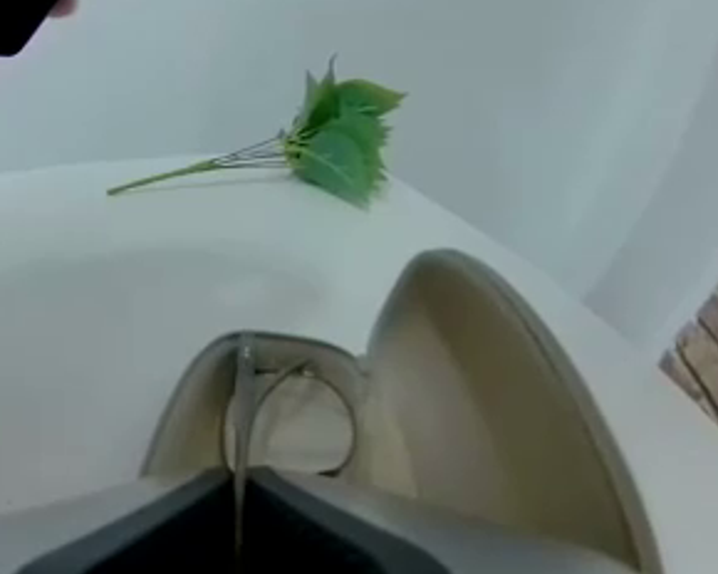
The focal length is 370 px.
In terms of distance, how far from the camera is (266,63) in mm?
566

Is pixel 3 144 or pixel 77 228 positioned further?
pixel 3 144

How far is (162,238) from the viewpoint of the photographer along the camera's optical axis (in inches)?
9.55

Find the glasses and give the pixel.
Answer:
(290, 416)

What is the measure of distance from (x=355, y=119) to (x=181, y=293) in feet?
0.861

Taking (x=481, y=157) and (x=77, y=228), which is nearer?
(x=77, y=228)

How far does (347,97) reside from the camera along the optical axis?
1.224ft

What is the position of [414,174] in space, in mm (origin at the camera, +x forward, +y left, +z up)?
(655, -101, 193)

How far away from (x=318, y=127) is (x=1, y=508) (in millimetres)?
383

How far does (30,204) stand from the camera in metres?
0.216

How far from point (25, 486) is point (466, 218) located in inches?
27.57

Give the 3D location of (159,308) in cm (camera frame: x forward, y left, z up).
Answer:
(19.5, 11.4, -1.3)

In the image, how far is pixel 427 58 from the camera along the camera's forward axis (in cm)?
55.7

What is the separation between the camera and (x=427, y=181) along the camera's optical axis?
66.1 centimetres

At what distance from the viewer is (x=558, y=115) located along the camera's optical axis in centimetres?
58.5

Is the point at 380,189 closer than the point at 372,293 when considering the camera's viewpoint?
No

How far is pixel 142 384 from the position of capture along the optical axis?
154mm

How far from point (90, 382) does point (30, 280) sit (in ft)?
0.295
